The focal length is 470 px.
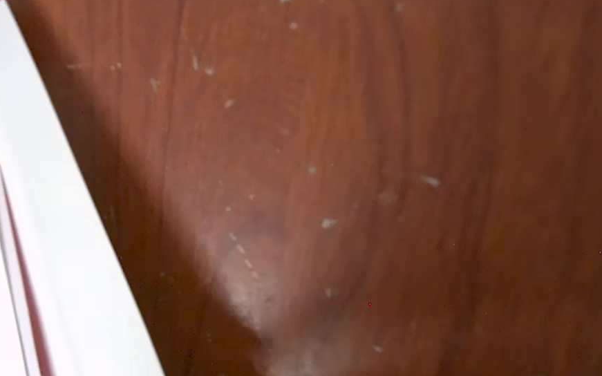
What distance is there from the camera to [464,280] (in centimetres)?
8.1

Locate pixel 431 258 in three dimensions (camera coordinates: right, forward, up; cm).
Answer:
(2.0, 8.2, -1.1)

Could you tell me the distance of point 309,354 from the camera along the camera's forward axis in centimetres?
9.1

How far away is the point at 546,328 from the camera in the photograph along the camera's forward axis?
0.259 feet

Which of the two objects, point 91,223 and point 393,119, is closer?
point 393,119

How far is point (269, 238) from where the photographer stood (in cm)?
9.0

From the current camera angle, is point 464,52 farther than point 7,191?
No

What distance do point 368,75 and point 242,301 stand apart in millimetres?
46

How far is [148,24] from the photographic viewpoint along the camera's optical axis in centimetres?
8.9

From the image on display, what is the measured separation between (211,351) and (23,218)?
5.9 centimetres

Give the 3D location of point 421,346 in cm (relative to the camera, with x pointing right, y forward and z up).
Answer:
(1.9, 8.5, -2.6)

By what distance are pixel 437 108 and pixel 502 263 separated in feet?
0.08

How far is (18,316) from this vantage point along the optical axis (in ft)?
0.38

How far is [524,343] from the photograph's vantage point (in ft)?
0.26

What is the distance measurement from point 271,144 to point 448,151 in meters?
0.03

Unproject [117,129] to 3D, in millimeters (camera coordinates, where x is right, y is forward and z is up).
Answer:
(-39, 95, 12)

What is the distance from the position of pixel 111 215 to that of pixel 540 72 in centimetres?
8.1

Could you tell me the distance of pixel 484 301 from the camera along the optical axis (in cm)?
8.1

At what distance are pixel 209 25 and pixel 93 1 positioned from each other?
2.7 centimetres

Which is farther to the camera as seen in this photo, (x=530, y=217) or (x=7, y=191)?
(x=7, y=191)

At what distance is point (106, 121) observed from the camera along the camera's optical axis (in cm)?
9.6
